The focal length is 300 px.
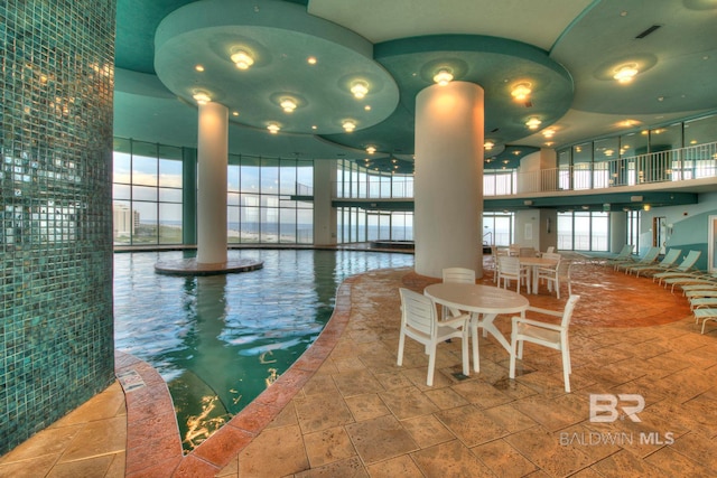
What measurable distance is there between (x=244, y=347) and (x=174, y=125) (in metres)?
12.6

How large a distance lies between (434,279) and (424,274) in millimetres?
463

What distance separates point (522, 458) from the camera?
1.70 m

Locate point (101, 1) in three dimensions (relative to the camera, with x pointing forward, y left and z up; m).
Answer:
(2.32, 1.99, 1.84)

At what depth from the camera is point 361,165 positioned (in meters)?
22.0

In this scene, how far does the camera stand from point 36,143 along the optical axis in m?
1.83

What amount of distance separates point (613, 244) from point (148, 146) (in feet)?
88.4

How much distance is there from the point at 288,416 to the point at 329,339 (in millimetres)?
1482

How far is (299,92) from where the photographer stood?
331 inches

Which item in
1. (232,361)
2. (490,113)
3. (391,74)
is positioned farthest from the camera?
(490,113)

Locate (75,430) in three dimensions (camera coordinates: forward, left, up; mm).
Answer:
(1878, 1769, -1198)

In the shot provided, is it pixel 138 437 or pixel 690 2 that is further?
pixel 690 2

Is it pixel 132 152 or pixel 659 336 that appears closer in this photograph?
pixel 659 336

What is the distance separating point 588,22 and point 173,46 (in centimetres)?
791

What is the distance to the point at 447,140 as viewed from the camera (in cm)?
727

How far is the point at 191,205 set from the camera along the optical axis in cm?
1750

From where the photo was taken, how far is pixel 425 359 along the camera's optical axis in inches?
119

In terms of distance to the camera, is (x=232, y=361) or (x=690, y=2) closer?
(x=232, y=361)

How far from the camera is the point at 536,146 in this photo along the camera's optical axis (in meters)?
14.6

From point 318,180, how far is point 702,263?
57.3ft

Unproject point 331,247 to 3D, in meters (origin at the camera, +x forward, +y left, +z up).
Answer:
(18.08, 1.65, -0.54)

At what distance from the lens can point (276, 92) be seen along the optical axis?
8414mm

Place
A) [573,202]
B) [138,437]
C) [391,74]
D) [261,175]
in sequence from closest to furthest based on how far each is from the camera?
1. [138,437]
2. [391,74]
3. [573,202]
4. [261,175]
